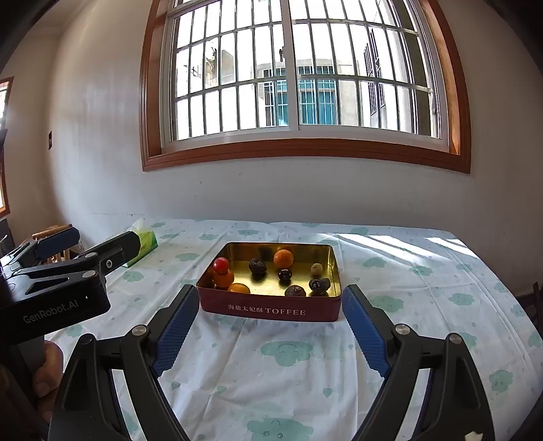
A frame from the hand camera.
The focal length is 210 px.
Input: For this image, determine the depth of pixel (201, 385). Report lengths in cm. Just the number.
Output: 19.6
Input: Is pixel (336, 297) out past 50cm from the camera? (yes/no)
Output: No
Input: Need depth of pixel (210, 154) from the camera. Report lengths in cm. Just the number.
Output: 80.3
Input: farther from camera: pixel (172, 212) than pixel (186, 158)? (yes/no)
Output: Yes
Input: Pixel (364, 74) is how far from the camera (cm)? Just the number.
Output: 70.4
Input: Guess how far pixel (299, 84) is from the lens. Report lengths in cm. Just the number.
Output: 73.0
